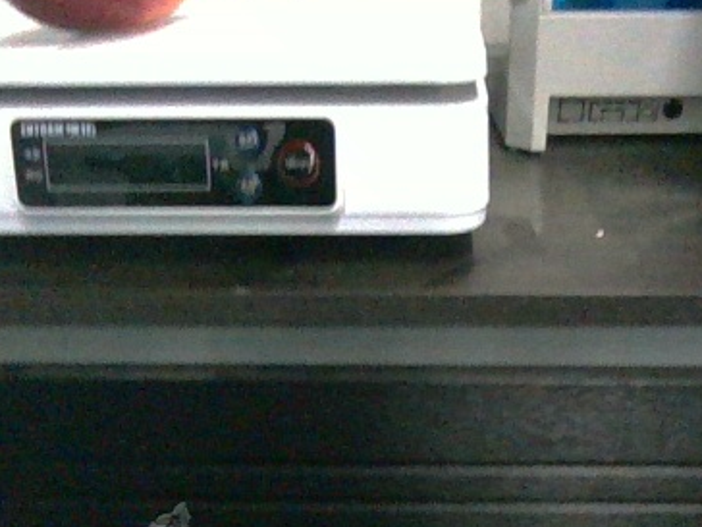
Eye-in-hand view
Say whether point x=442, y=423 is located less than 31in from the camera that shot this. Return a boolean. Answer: True
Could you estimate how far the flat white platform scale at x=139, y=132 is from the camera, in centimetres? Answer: Roughly 32.6cm
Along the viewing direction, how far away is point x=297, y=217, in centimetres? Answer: Roughly 32.9cm
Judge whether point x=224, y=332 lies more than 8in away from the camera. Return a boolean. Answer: True
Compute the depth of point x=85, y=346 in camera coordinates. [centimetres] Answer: Roughly 34.4cm
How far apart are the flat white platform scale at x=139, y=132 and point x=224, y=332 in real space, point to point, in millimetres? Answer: Roughly 86mm
